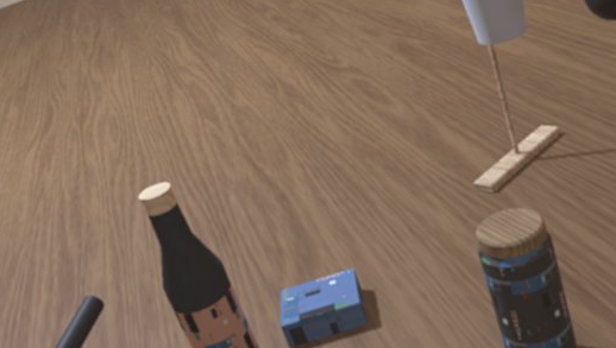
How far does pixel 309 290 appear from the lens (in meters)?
0.89

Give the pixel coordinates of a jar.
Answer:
(527,295)

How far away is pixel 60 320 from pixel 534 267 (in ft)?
2.25

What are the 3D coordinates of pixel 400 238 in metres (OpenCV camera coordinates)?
(0.113, 0.078, 0.981)

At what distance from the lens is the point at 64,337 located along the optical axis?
0.79 metres

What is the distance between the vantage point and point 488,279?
26.03 inches

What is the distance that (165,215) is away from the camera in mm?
730

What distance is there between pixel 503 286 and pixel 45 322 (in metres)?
0.68

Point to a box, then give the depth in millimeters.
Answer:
(321, 308), 848 millimeters

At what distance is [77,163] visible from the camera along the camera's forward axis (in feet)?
5.43

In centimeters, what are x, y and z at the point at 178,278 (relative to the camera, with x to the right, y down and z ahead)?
(-11.8, 9.6, 74.5)

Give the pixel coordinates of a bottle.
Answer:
[205, 304]

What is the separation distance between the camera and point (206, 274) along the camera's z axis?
74.9 centimetres

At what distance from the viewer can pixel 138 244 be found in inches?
47.69

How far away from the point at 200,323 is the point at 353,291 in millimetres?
178

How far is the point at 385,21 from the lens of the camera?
186.4cm
